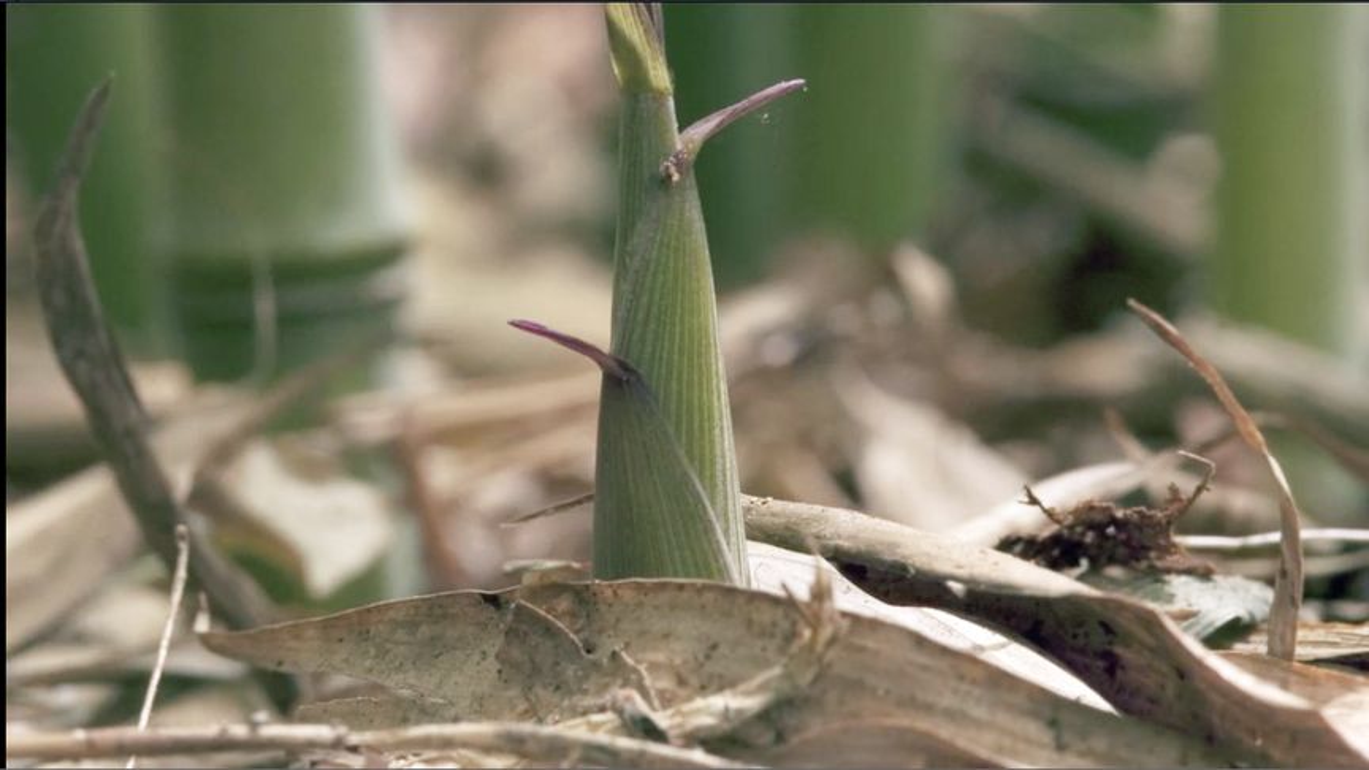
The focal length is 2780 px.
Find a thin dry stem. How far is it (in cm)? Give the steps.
Pixel: (1285, 496)
Edge pixels: (1133, 300), (1292, 658)
Span in the image = sqrt((1292 - 1133)^2 + (658 - 300)^2) = 392 px
Actual span ≈ 5.7 cm
Distance from the camera = focal length * actual span / span in the image = 2780 * 5.7 / 392 = 40.4 cm
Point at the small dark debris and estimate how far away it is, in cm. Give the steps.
Pixel: (1109, 537)
Edge pixels: (999, 542), (1211, 564)
Span in the image = sqrt((1211 - 999)^2 + (564 - 542)^2) = 213 px
Actual span ≈ 3.5 cm
Distance from the camera = focal length * actual span / span in the image = 2780 * 3.5 / 213 = 45.7 cm
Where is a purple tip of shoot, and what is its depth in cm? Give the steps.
Pixel: (577, 347)
Edge pixels: (514, 319), (629, 371)
Span in the image = sqrt((629 - 514)^2 + (371 - 319)^2) = 126 px
Actual span ≈ 1.7 cm
Distance from the camera = focal length * actual span / span in the image = 2780 * 1.7 / 126 = 37.5 cm
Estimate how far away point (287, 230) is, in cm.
63.7
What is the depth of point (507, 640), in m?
0.40
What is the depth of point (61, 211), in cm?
44.9
